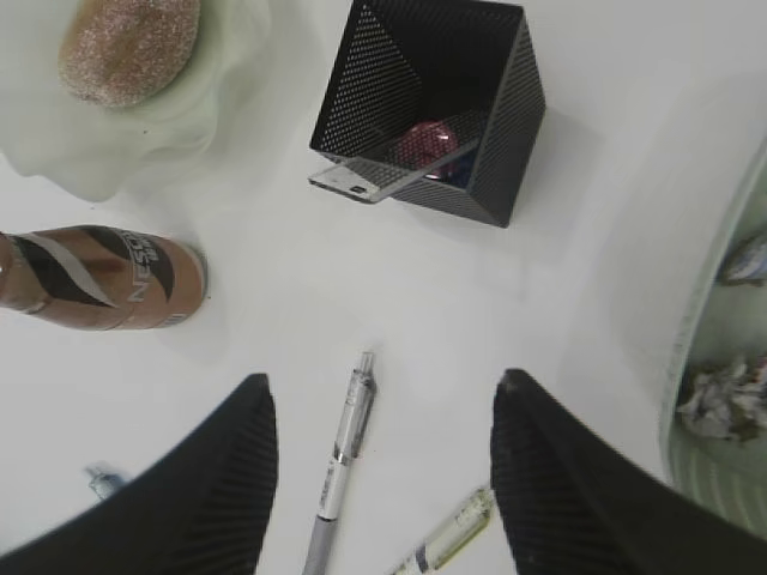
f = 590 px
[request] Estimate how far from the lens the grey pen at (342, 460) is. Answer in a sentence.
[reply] The distance from the camera to the grey pen at (342, 460) is 33 cm.
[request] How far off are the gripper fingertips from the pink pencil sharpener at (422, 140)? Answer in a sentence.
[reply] Distance from the claw tips to the pink pencil sharpener at (422, 140) is estimated at 21 cm.
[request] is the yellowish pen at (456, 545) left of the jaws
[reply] No.
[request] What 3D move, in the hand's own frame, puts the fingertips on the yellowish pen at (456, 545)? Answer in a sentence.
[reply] You'd move 4 cm to the right, 19 cm down and 12 cm forward.
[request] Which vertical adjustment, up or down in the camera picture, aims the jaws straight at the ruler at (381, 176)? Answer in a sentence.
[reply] Pointing the TCP at the ruler at (381, 176) means moving it in the image up.
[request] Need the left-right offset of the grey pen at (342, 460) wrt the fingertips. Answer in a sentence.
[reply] The lateral move that lines the hand up with the grey pen at (342, 460) is 2 cm to the left.
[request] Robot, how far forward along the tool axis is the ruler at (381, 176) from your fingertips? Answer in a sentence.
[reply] Only counting the approach direction, the ruler at (381, 176) is forward of the fingertip plane by 11 cm.
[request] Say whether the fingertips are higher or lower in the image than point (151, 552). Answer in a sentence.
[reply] The fingertips are higher in the image.
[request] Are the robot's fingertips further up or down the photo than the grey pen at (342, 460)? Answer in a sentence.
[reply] In the photo, the robot's fingertips appear further up.
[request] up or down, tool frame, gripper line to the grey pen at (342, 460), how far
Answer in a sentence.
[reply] According to the wrist camera, the grey pen at (342, 460) sits relative to the claw's center line at 17 cm down.
